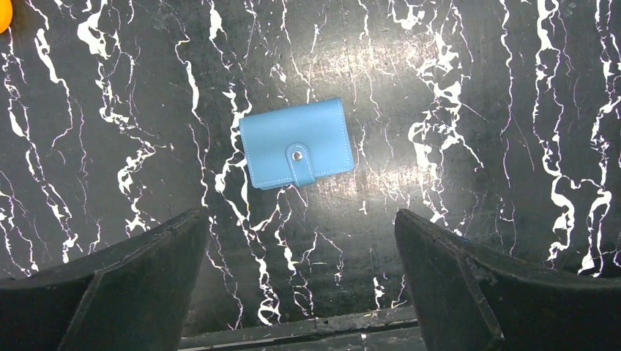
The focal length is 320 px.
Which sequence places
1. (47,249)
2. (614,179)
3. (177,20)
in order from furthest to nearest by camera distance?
1. (47,249)
2. (614,179)
3. (177,20)

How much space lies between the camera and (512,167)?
339 millimetres

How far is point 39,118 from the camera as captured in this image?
335 mm

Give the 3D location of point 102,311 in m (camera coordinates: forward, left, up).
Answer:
(0.074, 0.048, -0.031)

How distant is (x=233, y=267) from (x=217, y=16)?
271 mm

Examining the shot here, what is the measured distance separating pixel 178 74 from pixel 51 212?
0.22 metres

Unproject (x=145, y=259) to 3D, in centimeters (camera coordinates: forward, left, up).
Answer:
(9.3, 4.7, -2.4)

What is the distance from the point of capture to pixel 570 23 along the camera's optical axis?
30.6 cm

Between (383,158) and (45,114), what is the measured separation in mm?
365

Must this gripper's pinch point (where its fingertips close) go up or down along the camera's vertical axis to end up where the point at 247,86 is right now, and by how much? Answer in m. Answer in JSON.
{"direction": "up", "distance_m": 0.112}

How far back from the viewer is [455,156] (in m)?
0.34

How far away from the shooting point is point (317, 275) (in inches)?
14.59

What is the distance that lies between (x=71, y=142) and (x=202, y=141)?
0.14 metres

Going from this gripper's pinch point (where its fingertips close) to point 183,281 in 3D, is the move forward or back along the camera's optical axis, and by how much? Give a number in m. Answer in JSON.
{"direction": "back", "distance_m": 0.027}

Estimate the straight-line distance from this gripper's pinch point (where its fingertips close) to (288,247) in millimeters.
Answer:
223

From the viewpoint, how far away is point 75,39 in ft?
1.04

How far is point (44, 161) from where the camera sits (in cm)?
34.6

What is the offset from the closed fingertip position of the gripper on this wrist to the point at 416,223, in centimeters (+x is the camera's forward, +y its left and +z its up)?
(-2.4, -4.7, 0.0)

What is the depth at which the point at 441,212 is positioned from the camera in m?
0.35

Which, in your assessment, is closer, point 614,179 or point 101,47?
point 101,47

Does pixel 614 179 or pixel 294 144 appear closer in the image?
pixel 294 144

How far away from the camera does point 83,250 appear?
369mm

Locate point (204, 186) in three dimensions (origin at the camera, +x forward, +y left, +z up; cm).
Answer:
(34.9, 11.0, -0.8)

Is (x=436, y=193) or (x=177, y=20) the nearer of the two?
(x=177, y=20)

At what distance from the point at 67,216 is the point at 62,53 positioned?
178 mm

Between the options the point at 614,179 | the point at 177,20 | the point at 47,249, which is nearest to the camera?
the point at 177,20

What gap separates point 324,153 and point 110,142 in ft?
0.76
